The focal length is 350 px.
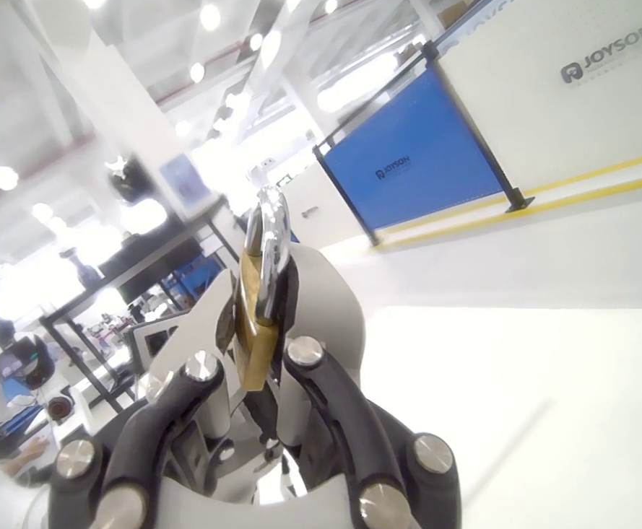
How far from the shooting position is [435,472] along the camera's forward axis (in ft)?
0.241

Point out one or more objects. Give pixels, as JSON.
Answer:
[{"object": "shackle", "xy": [274, 250]}]

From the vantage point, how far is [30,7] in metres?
2.040

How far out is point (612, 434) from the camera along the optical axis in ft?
1.043

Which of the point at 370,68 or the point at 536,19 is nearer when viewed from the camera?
the point at 536,19

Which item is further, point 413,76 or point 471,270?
point 413,76

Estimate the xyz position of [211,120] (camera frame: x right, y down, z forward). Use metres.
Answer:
(-1.842, -2.461, 5.741)

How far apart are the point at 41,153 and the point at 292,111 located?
405.4 centimetres

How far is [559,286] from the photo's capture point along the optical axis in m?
1.551

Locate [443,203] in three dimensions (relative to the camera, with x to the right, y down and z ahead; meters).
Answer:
(0.897, -0.460, 2.737)

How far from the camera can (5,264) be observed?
15.477 ft

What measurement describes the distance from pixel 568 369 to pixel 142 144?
10.827ft

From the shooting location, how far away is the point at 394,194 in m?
2.978

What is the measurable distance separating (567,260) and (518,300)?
0.884 feet

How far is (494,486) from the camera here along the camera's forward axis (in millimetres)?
337

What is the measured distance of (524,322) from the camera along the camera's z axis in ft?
1.650

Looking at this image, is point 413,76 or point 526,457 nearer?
point 526,457

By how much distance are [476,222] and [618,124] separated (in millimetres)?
914
